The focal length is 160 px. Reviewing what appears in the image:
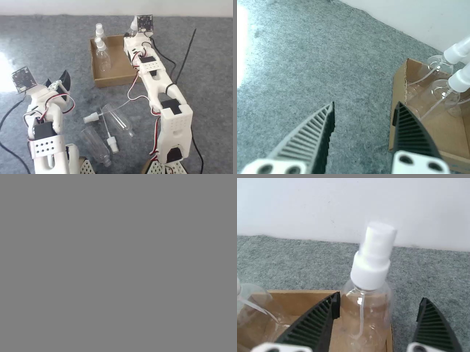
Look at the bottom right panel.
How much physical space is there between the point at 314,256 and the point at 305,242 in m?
0.056

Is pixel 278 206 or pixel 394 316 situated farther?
pixel 278 206

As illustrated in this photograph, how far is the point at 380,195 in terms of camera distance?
31.7cm

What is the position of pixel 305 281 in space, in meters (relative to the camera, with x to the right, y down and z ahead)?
(-0.098, 0.034, 0.338)

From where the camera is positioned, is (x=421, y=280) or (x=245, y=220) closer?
(x=421, y=280)

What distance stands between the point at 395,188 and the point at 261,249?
34.0 cm

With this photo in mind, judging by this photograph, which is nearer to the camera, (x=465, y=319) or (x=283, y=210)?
(x=465, y=319)

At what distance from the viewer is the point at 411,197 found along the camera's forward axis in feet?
1.012

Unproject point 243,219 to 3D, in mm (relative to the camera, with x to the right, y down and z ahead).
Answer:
(-283, -117, 432)

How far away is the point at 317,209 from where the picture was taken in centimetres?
37.3

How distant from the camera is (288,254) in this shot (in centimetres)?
39.4

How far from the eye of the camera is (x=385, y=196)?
31.7 cm

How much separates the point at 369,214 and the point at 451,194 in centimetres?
15.4

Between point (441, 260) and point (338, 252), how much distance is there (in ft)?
0.736

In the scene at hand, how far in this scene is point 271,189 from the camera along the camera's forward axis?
0.353m

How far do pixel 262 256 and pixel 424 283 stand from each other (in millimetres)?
365

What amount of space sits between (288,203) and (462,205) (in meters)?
0.356

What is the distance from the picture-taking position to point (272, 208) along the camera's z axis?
0.391 meters

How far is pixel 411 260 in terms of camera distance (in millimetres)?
350

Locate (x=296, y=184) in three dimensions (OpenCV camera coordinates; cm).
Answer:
(-11.4, -16.2, 33.6)

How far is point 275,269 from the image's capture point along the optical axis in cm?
36.9
